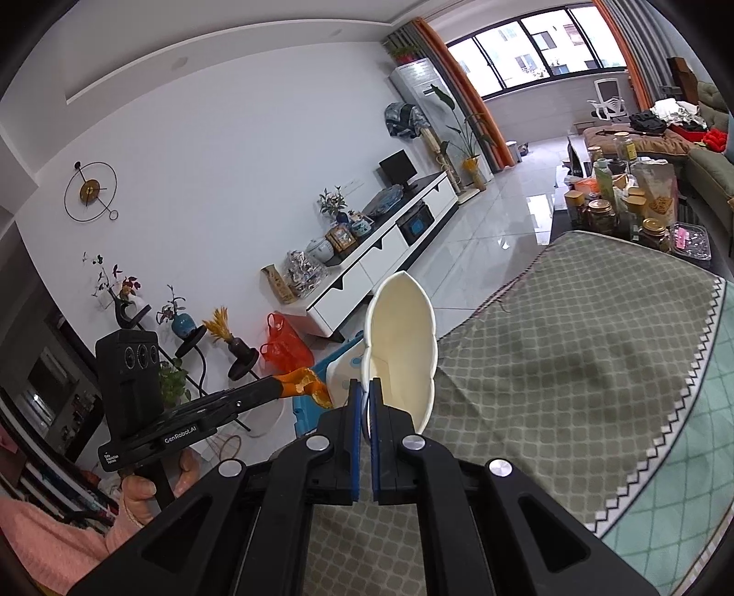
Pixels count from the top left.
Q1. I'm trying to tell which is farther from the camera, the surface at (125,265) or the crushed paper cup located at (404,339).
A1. surface at (125,265)

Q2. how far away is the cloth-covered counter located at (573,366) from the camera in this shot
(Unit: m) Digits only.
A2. 0.158

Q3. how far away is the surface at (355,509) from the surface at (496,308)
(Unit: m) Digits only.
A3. 0.220

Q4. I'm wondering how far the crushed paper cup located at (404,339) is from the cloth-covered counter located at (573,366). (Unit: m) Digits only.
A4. 0.129

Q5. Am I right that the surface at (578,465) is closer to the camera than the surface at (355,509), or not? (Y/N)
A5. Y

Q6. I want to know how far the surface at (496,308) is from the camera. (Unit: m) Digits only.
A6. 0.256

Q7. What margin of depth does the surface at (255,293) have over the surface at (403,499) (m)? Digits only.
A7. 1.657

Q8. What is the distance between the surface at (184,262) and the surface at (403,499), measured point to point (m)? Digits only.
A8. 1.762

